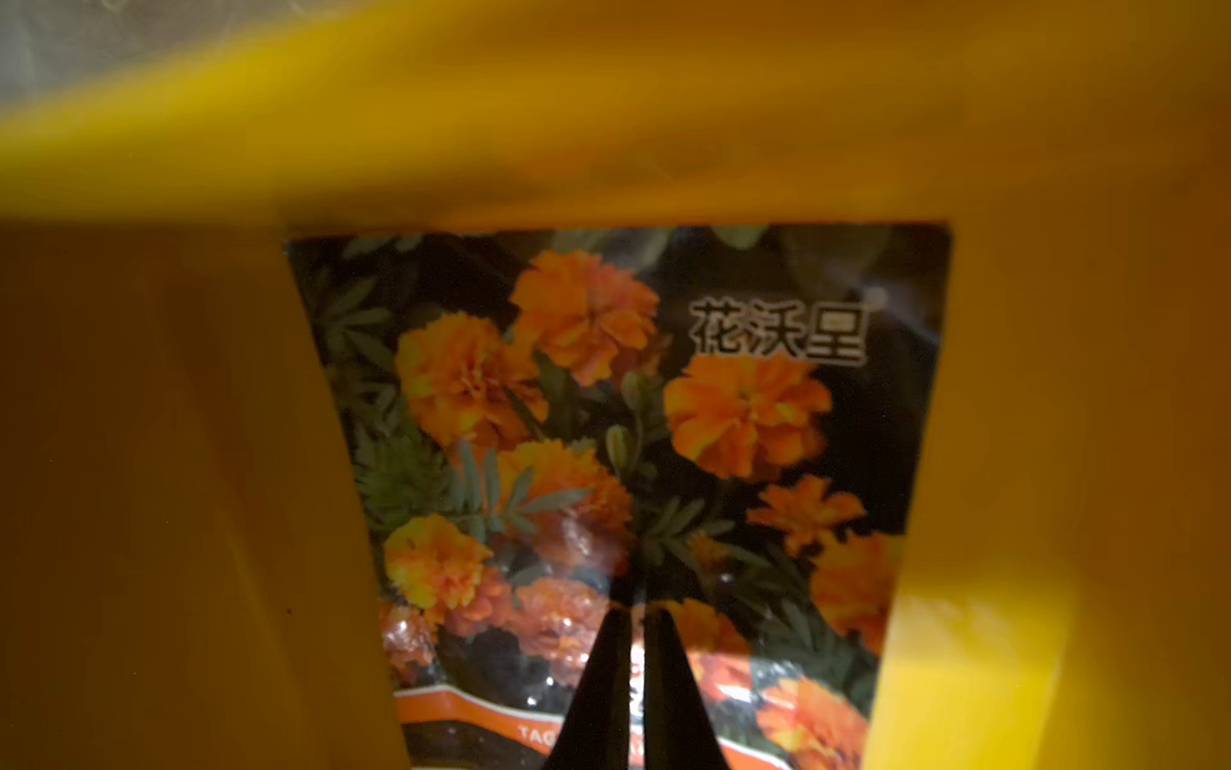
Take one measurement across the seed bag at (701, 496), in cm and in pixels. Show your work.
Real size ≈ 12.4 cm
Endpoints: (359, 498), (913, 495)
Size in pixels = √((913 − 359)² + (498 − 495)²) = 554 px
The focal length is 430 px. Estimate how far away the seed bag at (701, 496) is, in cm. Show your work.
Distance from the camera = focal length × real size / size in pixels = 430 × 12.4 / 554 = 9.6 cm
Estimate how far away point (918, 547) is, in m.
0.086
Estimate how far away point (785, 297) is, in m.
0.080
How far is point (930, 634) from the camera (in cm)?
9.0
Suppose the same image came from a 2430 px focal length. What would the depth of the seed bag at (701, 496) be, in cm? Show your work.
Distance from the camera = focal length × real size / size in pixels = 2430 × 12.4 / 554 = 54.4 cm
